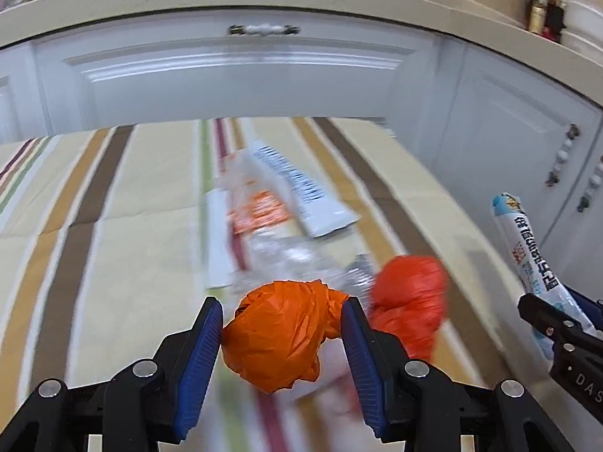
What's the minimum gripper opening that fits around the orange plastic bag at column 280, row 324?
3.4 cm
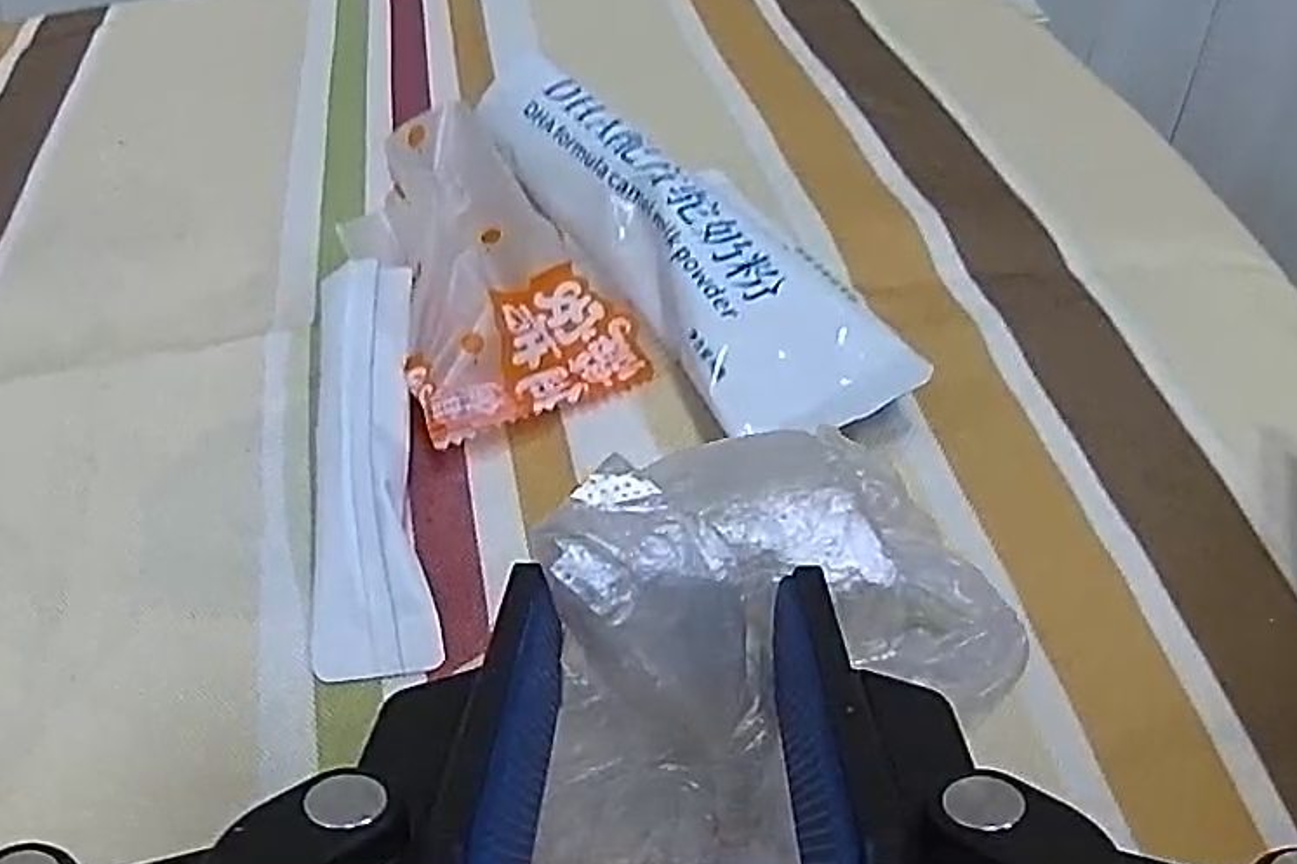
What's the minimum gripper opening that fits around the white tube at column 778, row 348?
3.3 cm
